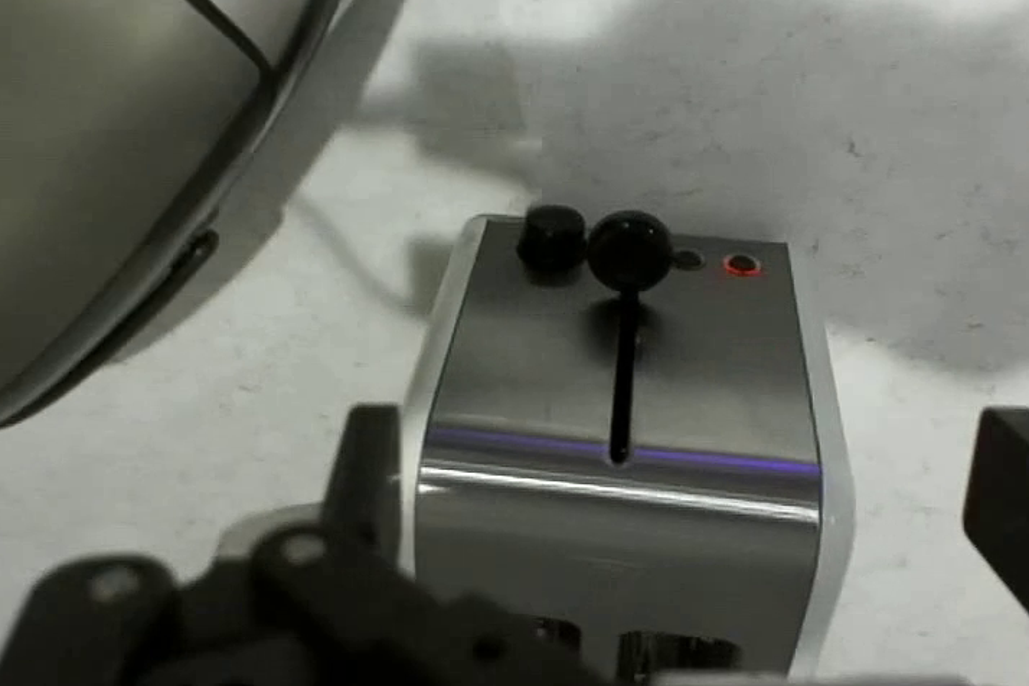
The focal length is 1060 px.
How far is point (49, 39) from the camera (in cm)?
25.7
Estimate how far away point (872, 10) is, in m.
0.41
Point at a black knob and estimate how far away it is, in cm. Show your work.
Position in the image: (629, 241)
Edge pixels: (587, 252), (672, 252)
Apparent size = 672 - 587 = 85 px
Real size ≈ 3.2 cm
Depth = focal length * real size / apparent size = 1060 * 3.2 / 85 = 39.9 cm
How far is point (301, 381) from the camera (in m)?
0.56
